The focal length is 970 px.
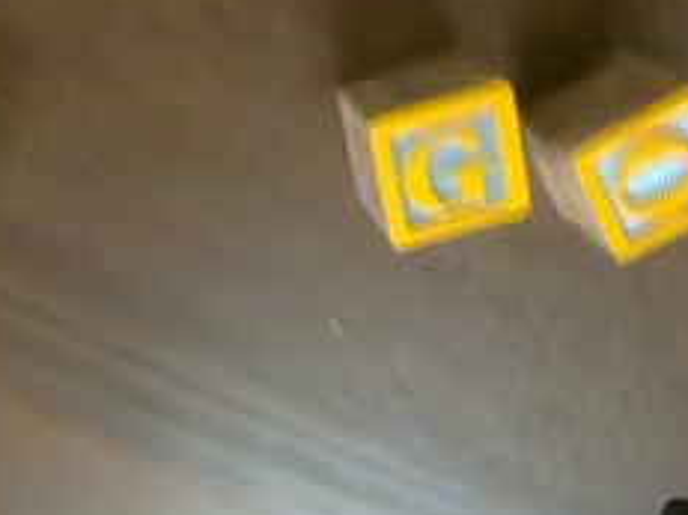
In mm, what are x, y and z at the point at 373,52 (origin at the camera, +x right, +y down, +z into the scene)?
(6, -48, 233)

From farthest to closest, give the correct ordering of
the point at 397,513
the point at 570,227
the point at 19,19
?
the point at 397,513, the point at 570,227, the point at 19,19

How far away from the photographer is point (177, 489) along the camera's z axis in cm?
27.2

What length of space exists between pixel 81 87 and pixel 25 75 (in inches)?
0.53

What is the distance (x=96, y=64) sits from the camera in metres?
0.218

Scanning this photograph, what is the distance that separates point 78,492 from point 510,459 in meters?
0.122

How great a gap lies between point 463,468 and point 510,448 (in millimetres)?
14

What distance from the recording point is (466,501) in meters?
0.295

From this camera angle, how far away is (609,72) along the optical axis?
24.2 centimetres

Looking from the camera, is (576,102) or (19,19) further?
(576,102)

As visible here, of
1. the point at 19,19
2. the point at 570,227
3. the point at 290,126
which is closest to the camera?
the point at 19,19

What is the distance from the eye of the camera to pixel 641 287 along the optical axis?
10.90 inches

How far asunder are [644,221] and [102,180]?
12.2 cm

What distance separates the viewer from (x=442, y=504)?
0.294 meters

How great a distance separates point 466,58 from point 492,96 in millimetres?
24

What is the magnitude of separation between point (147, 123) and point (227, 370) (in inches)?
2.83

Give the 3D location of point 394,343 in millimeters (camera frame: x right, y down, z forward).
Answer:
(12, 23, 268)

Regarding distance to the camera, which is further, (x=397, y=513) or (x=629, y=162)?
(x=397, y=513)

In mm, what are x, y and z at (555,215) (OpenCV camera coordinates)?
(51, -11, 262)

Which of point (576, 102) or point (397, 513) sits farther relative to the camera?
point (397, 513)

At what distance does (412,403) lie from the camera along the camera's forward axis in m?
0.277

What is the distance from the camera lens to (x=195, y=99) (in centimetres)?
22.7

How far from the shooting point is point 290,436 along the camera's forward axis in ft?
0.894
